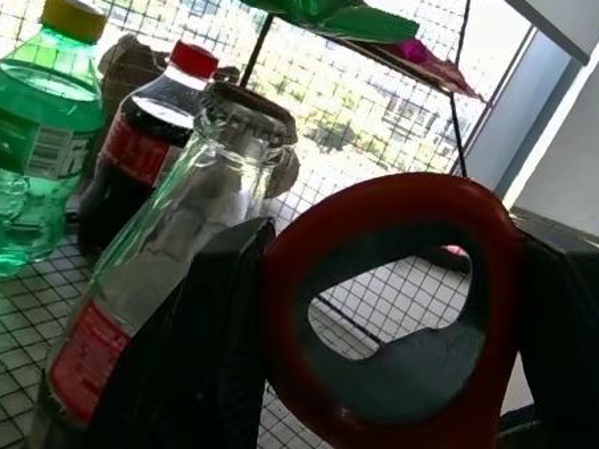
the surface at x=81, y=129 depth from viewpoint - 28.5 cm
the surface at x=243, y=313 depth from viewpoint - 7.3 cm
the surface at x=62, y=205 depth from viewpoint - 31.2 cm
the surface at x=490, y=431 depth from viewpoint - 8.5 cm
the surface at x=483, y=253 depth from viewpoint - 8.2 cm
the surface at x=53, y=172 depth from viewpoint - 28.7 cm
